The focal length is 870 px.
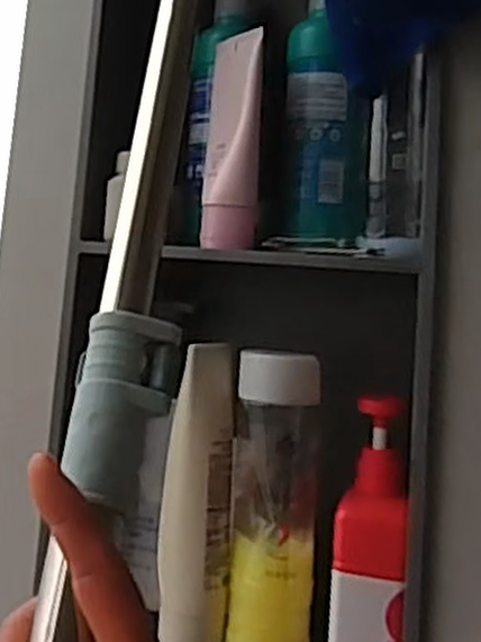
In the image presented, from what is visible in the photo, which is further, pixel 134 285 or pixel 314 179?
pixel 314 179

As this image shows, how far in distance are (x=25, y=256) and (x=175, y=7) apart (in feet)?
1.040

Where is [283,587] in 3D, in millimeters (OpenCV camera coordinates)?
(28, 175, 640)

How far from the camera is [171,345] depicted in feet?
1.166

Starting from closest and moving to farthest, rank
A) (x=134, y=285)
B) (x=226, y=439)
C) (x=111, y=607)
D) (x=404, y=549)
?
(x=111, y=607) < (x=134, y=285) < (x=404, y=549) < (x=226, y=439)

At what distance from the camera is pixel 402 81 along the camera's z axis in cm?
62.4

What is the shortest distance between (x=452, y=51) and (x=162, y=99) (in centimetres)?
24.7

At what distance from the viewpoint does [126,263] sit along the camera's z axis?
1.224 ft

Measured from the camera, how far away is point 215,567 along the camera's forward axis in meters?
0.653

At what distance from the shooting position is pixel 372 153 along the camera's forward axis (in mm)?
638

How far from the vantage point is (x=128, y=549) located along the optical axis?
743mm

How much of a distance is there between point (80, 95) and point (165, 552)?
0.345 metres

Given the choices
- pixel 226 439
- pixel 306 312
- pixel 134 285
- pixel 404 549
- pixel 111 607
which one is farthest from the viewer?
pixel 306 312

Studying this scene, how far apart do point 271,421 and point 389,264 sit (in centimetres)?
14.2

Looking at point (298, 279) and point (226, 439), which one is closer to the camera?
point (226, 439)

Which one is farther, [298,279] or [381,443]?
[298,279]

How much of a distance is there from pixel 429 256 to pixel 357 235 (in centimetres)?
7.9

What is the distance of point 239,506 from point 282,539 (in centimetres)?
4.6

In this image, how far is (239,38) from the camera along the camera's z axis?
0.653 metres

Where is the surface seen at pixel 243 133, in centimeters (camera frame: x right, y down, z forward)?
(0.3, -13.8, 63.5)

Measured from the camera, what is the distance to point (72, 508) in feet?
1.007

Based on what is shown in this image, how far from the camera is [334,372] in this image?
2.674 ft

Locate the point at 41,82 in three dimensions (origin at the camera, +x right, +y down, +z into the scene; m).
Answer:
(-0.162, -0.193, 0.684)
